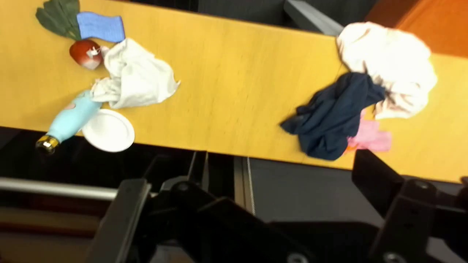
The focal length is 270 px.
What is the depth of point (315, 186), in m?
1.039
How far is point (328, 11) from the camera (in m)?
1.415
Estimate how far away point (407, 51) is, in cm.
71.9
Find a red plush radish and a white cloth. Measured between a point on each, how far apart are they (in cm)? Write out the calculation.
Red plush radish: pixel (85, 48), depth ≈ 69.9 cm
White cloth: pixel (140, 85), depth ≈ 74.4 cm
Difference across the image ≈ 15.5 cm
Depth difference = 74.4 - 69.9 = 4.5 cm
Total distance = √(difference across the image² + depth difference²) = √(15.5² + 4.5²) = 16.1 cm
